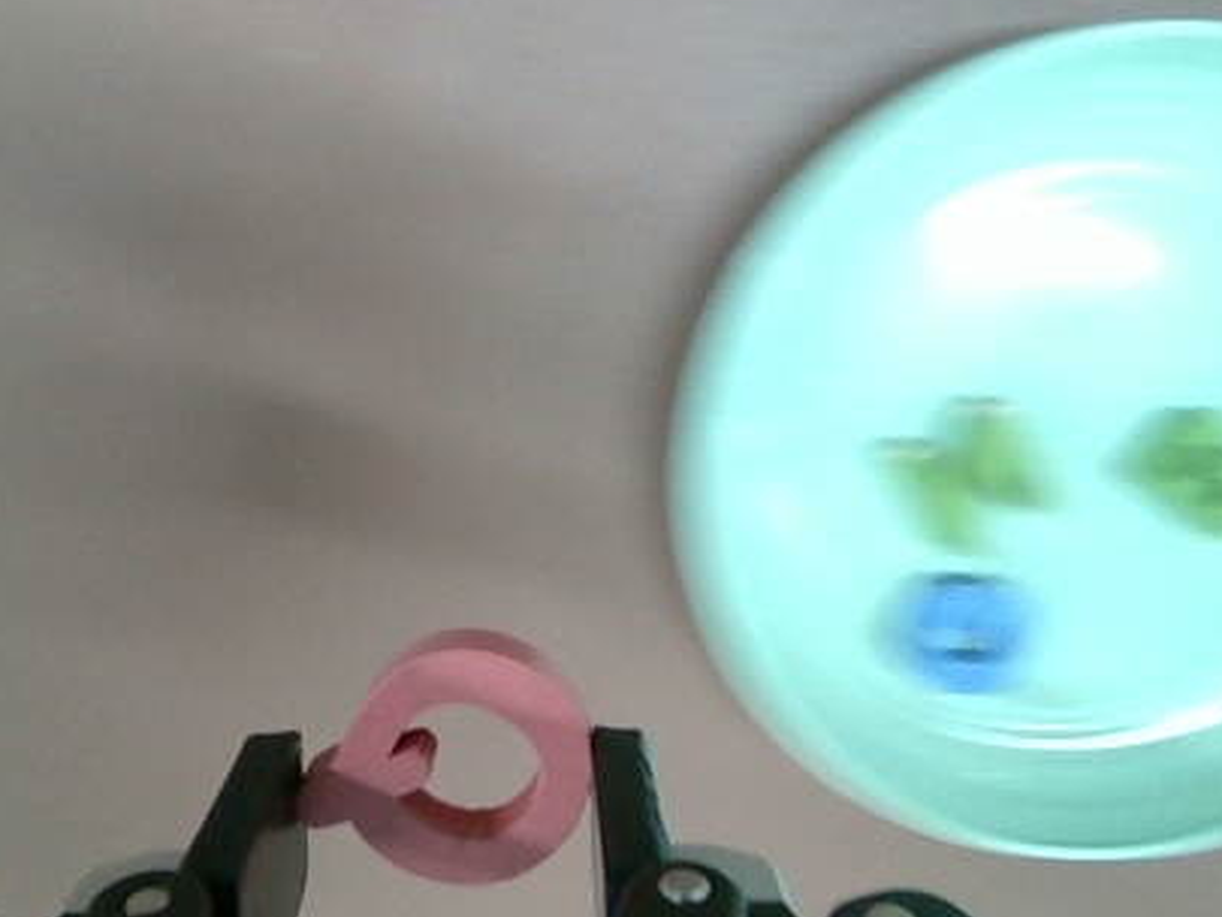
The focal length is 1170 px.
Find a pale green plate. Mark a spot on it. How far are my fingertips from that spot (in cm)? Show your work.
Where the fingertips would meet: at (442, 791), depth: about 16.4 cm
Pale green plate: at (1072, 481), depth: about 28.4 cm
Forward = object depth - fingertip depth = 28.4 - 16.4 = 12.0 cm
Right of the fingertips: about 14.6 cm
Down from the fingertips: about -3.2 cm
Distance = sqrt(forward^2 + right^2 + down^2) = sqrt(12.0^2 + 14.6^2 + (-3.2)^2) = 19.2 cm
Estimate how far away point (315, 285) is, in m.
0.286
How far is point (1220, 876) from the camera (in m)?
0.309
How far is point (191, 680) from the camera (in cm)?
30.8
